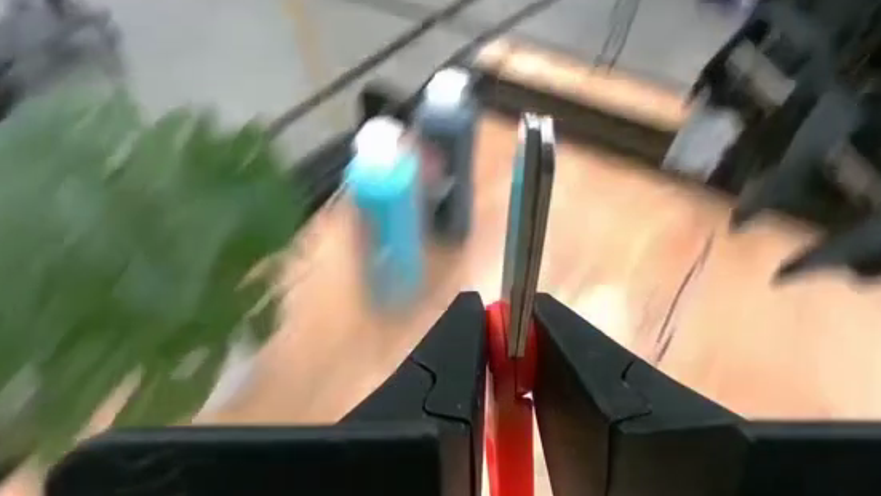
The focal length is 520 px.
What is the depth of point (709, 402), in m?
0.062
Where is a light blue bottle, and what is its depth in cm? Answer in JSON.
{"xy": [381, 173], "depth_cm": 34.4}
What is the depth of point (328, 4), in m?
2.945
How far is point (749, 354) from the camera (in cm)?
41.7
